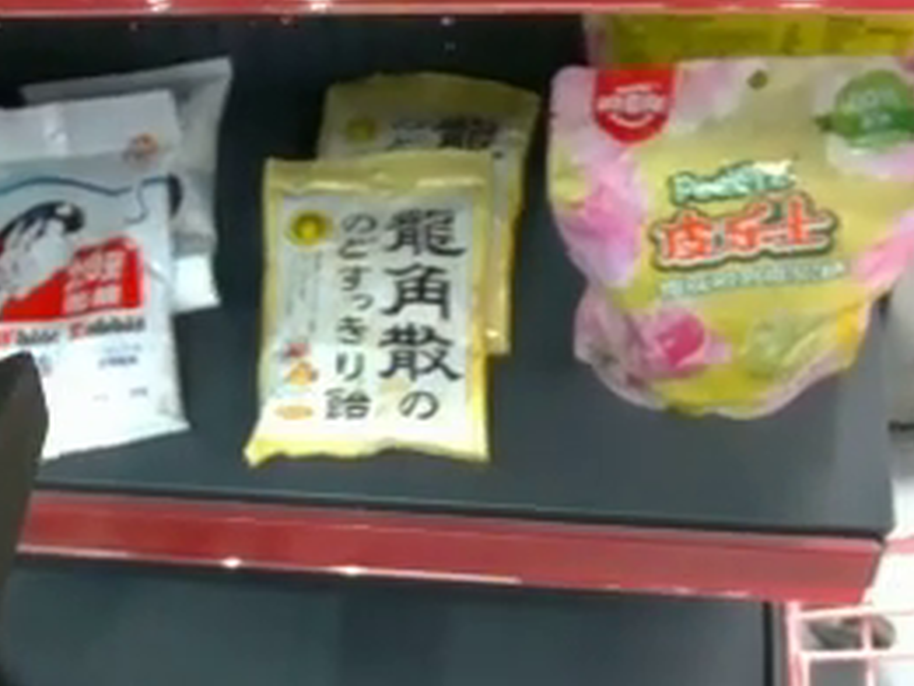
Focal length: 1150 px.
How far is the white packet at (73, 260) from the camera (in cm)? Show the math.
Actual size ≈ 20.6 cm
Endpoints: (57, 105), (93, 450)
Size in the image = √((93 - 57)² + (450 - 105)²) = 347 px
Depth = focal length · actual size / size in the image = 1150 · 20.6 / 347 = 68.3 cm
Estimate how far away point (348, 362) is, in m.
0.622
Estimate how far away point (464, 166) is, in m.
0.652
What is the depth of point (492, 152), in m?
0.658
